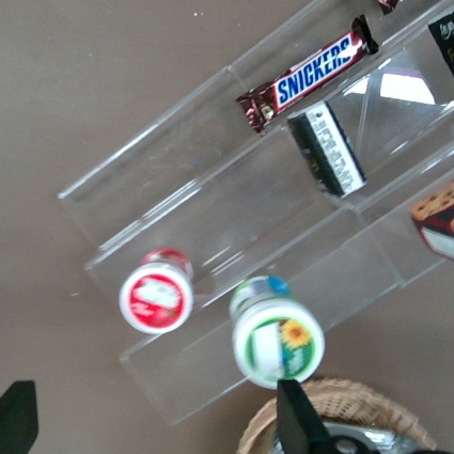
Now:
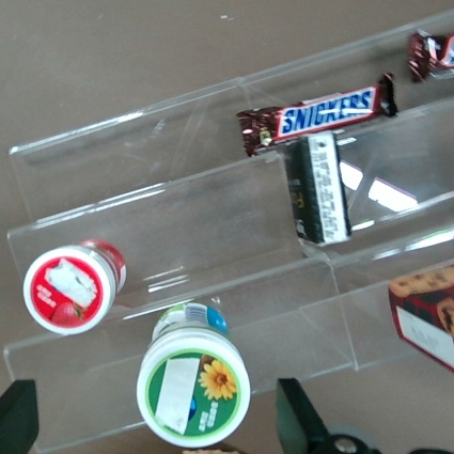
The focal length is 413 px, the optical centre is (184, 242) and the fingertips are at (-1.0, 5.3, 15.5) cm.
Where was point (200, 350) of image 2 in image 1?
[273, 317]
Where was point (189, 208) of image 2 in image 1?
[224, 198]
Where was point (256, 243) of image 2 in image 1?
[289, 207]
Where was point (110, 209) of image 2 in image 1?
[160, 221]
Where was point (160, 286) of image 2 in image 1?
[222, 268]
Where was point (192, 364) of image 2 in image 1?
[271, 329]
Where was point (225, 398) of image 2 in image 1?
[304, 345]
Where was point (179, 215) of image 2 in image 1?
[218, 205]
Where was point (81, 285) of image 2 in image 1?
[165, 293]
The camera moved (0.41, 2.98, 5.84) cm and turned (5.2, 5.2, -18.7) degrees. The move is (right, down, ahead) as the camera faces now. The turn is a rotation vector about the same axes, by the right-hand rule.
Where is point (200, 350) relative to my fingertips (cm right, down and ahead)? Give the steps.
Match in image 1: (273, 317)
Lens distortion: small
Corrected for the turn = (273, 317) rotated by (-5.2, -5.2, 18.7) degrees = (202, 374)
Disparity in y = 374 - 350 = 24 px
Pixels from centre = 374 - 242 = 132 px
Depth = (focal length * move down - pixels from centre * move ahead) / disparity = (413 * 2.98 - 132 * 5.84) / 24 = (1230.74 - 770.88) / 24 = 459.86 / 24 = 19.2 cm
Right of the camera = (x - centre x) * depth / focal length = (200 - 184) * 19.2 / 413 = 0.7 cm
Down from the camera = (y - centre y) * depth / focal length = (350 - 242) * 19.2 / 413 = 5.0 cm
From the fingertips = (right, down, depth) - fingertips = (0.7, 5.0, 19.2) - (-1.0, 5.3, 15.5) = (1.7, -0.3, 3.7) cm
Between the fingers? no
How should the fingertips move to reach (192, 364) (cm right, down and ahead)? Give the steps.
Match in image 1: (271, 329)
Lens distortion: small
Corrected for the turn = (271, 329) rotated by (-5.2, -5.2, 18.7) degrees = (196, 385)
Disparity in y = 385 - 364 = 21 px
Pixels from centre = 385 - 242 = 143 px
Depth = (focal length * move down - pixels from centre * move ahead) / disparity = (413 * 2.98 - 143 * 5.84) / 21 = (1230.74 - 835.12) / 21 = 395.62 / 21 = 18.8 cm
Right of the camera = (x - centre x) * depth / focal length = (192 - 184) * 18.8 / 413 = 0.4 cm
Down from the camera = (y - centre y) * depth / focal length = (364 - 242) * 18.8 / 413 = 5.6 cm
From the fingertips = (right, down, depth) - fingertips = (0.4, 5.6, 18.8) - (-1.0, 5.3, 15.5) = (1.4, 0.3, 3.3) cm
Between the fingers? no
